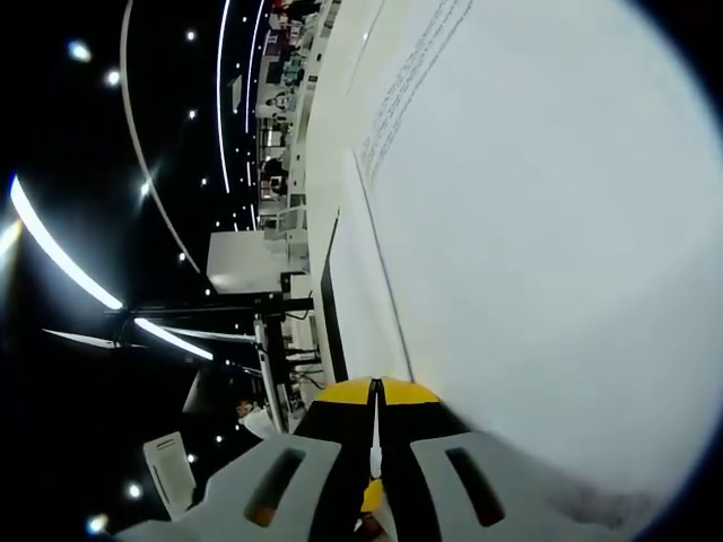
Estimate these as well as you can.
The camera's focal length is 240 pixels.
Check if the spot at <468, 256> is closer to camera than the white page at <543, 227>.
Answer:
No.
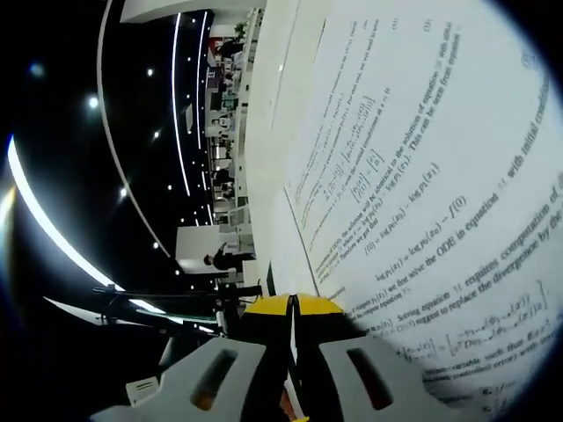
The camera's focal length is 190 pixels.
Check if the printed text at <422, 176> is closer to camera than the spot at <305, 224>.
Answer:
Yes.
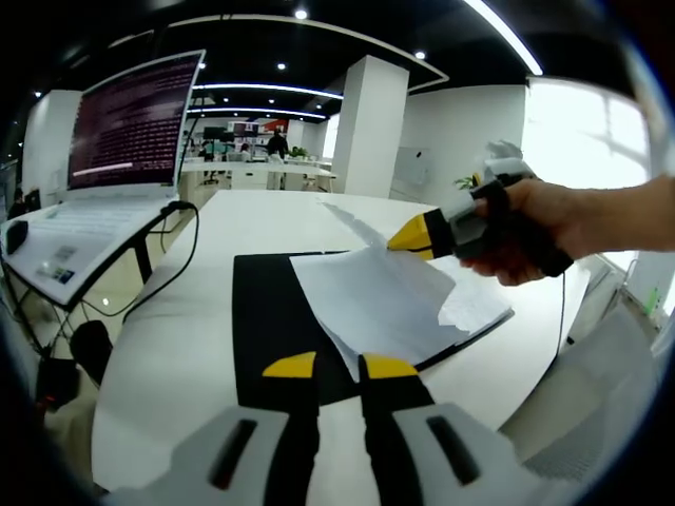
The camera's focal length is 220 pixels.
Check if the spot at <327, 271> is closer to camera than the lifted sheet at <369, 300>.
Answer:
No.
